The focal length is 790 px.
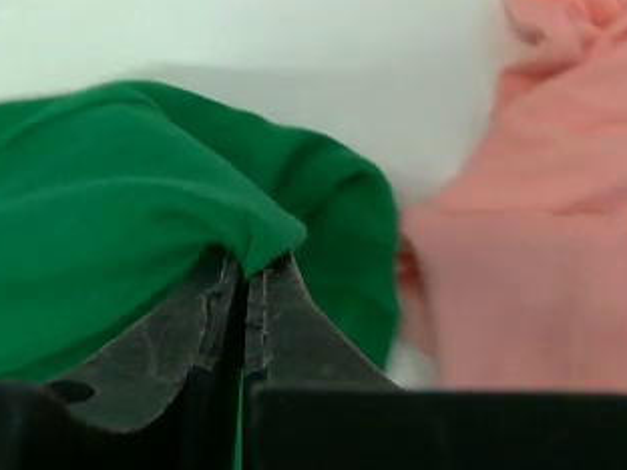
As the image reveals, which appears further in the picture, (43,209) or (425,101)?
(425,101)

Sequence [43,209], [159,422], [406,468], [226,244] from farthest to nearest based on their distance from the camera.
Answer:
[43,209]
[226,244]
[159,422]
[406,468]

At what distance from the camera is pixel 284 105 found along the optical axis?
12.09 inches

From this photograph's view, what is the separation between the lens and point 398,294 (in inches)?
11.59

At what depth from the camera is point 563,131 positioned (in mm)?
308

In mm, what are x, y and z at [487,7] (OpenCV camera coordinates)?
(73, -97, 329)

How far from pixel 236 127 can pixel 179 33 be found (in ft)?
0.149

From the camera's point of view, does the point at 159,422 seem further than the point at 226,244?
No

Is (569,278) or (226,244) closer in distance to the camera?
(226,244)

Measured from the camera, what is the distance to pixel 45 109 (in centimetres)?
27.7

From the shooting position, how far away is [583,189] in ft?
1.002

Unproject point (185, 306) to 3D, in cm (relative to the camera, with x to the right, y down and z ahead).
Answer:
(-1.7, 0.9, 10.4)

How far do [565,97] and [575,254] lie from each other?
2.42 inches

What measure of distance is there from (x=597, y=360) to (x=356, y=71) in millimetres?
144

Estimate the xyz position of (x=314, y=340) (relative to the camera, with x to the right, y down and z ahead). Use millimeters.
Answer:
(0, 12, 93)

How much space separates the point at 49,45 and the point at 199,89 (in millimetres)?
59

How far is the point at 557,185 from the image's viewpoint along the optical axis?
30.4 centimetres

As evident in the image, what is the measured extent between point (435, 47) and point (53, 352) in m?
0.192

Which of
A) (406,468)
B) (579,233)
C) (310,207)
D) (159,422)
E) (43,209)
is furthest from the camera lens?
(579,233)

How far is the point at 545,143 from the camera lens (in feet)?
1.007

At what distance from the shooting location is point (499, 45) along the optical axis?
1.079 feet

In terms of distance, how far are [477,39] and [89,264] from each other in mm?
200

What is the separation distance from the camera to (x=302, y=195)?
284mm
